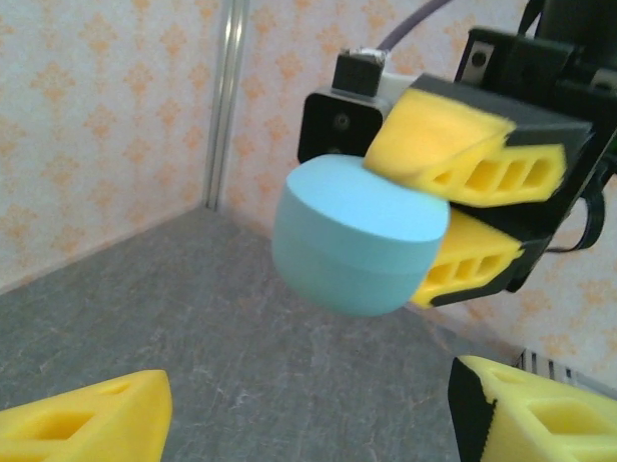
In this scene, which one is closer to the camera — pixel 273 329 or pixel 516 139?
pixel 516 139

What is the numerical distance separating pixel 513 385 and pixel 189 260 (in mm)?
699

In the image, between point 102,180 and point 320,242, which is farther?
point 102,180

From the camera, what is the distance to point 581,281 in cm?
65.1

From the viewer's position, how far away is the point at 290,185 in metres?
0.087

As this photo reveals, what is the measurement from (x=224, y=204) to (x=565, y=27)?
0.820 metres

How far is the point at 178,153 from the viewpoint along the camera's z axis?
2.605ft

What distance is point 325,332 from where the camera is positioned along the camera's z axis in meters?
0.644

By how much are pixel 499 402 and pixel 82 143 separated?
666 millimetres

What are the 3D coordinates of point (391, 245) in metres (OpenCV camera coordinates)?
(0.016, 0.003, 0.078)

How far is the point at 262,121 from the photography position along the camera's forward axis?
0.814 meters

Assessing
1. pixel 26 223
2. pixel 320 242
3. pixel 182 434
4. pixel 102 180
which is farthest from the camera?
pixel 102 180

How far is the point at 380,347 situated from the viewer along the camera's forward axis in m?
0.644

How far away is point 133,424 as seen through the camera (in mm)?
73

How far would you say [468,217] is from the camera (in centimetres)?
14.7

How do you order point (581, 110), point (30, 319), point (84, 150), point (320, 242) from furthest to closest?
point (84, 150) → point (30, 319) → point (581, 110) → point (320, 242)

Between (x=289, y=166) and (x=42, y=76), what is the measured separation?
449 millimetres

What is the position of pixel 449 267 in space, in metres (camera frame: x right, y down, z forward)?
(0.047, 0.012, 0.132)

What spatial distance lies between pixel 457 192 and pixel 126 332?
553 mm

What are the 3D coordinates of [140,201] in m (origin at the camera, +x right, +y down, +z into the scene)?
(-0.323, -0.057, 0.751)

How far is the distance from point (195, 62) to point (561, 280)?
0.754m

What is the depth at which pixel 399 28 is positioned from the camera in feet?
0.724

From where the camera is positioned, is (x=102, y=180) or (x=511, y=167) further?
(x=102, y=180)
